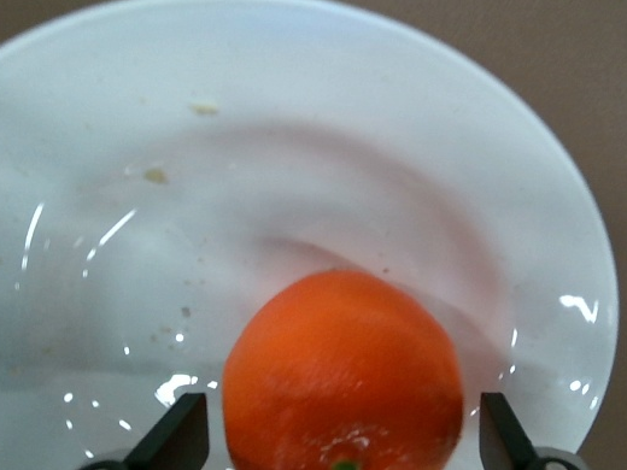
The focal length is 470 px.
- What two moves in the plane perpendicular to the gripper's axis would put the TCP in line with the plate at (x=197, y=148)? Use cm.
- Left: 4.3 cm, then up: 8.8 cm
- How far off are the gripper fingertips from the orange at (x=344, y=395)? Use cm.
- 4.6 cm
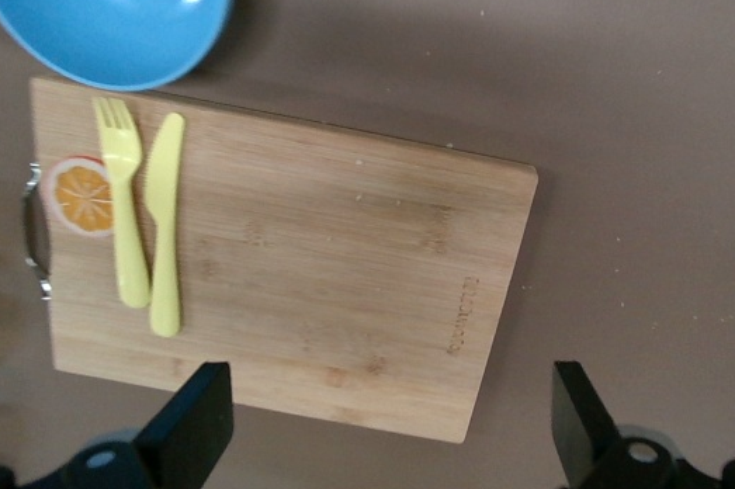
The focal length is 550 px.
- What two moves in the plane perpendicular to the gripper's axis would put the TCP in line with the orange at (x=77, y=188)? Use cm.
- Left: 22.5 cm, then up: 3.0 cm
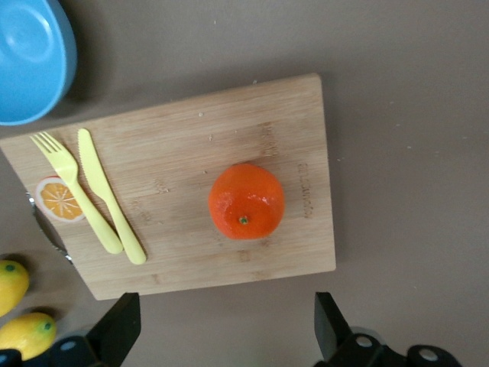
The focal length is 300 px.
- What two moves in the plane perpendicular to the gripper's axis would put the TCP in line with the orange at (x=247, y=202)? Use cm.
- Right: 1.0 cm, then up: 4.0 cm
